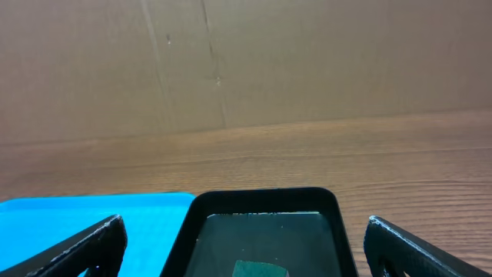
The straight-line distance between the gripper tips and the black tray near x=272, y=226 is 25 centimetres.
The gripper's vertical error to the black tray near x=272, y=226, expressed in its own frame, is 17 centimetres down.
